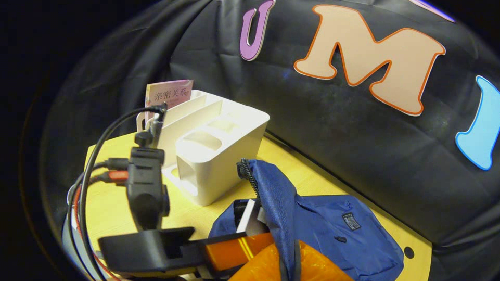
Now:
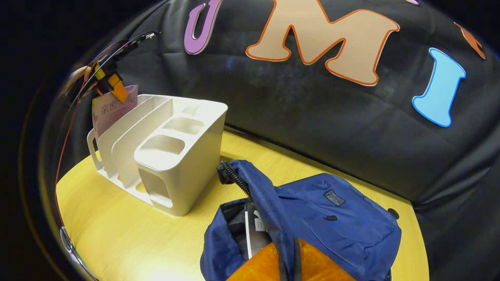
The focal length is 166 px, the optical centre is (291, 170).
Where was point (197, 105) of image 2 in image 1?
[243, 110]
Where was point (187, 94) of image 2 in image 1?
[238, 98]
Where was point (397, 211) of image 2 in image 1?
[414, 250]
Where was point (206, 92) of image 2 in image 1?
[255, 100]
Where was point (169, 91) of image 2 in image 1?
[222, 92]
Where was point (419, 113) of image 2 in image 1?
[460, 151]
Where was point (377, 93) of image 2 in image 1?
[421, 125]
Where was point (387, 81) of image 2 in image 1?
[432, 113]
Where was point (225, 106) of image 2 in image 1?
[267, 116]
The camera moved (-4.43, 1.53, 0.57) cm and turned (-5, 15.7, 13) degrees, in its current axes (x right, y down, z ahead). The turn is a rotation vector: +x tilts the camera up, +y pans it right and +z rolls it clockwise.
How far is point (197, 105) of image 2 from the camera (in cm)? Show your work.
Match in image 1: (243, 110)
Lens distortion: too large to triangulate
Depth ≈ 33.8 cm
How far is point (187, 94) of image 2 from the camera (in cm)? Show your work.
Match in image 1: (238, 98)
Lens distortion: too large to triangulate
Depth ≈ 47.2 cm
